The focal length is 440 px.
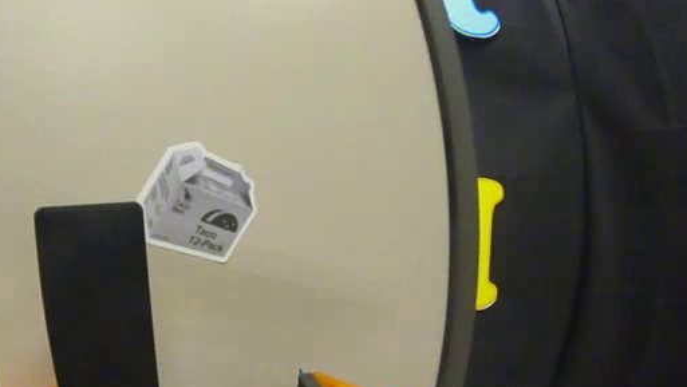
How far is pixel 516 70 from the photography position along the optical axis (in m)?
0.92

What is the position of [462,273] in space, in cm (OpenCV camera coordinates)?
(7.8, 5.5, 26.1)

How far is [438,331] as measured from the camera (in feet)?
0.85

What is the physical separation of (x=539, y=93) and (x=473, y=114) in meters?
0.21

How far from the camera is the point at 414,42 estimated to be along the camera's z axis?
25.1 cm

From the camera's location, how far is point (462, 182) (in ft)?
0.85

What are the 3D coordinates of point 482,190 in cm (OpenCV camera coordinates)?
(30.9, -0.6, 90.4)

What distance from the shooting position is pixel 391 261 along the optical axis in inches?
9.46

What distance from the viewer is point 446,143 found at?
25.9cm

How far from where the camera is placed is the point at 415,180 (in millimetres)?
248

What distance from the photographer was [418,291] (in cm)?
25.0

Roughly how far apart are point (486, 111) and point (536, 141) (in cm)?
15.0

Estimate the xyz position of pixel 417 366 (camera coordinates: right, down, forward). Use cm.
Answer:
(5.5, 12.1, 25.4)

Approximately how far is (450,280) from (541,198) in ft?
2.57

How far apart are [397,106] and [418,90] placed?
0.02 meters

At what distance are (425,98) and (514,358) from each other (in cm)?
94.6

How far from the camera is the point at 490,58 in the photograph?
0.91m

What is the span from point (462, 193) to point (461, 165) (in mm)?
19
